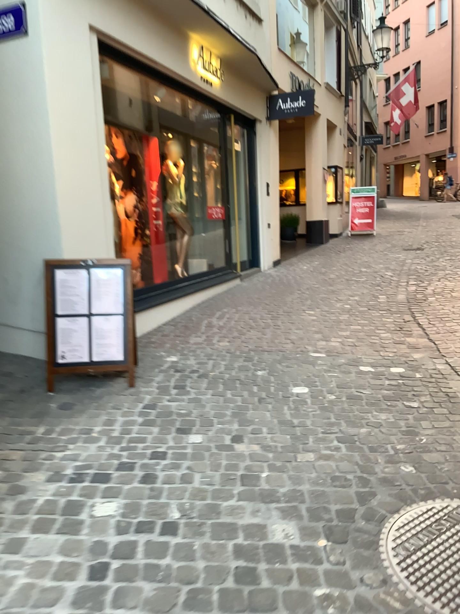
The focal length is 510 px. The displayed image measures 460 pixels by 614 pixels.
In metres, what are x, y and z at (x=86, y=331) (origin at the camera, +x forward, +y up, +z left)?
(3.34, -0.20, 0.93)

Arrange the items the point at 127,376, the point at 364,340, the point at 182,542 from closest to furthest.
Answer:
the point at 182,542 → the point at 127,376 → the point at 364,340

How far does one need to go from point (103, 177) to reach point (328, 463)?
2.79 m

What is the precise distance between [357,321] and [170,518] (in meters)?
3.25

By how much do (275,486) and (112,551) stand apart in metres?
0.74

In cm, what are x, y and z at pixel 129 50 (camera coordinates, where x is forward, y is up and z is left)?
(445, 217, 87)

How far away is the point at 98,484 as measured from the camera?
2209mm

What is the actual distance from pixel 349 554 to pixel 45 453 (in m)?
1.48

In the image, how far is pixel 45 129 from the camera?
139 inches

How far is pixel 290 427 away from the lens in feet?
9.08

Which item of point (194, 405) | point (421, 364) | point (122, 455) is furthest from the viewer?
point (421, 364)

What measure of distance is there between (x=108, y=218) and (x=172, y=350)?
3.85 ft

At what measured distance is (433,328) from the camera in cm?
456

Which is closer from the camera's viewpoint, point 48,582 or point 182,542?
point 48,582

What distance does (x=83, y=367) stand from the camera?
331cm

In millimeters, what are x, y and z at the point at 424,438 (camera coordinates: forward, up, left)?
(2605, -705, -993)

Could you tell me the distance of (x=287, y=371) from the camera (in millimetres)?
3602

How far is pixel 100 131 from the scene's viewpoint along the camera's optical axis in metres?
3.98

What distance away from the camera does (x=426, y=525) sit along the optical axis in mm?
1949

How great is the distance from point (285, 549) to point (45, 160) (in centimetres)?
293

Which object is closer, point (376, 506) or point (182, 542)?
point (182, 542)

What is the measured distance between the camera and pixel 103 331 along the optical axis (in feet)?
11.0

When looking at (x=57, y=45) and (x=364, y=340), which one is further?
(x=364, y=340)
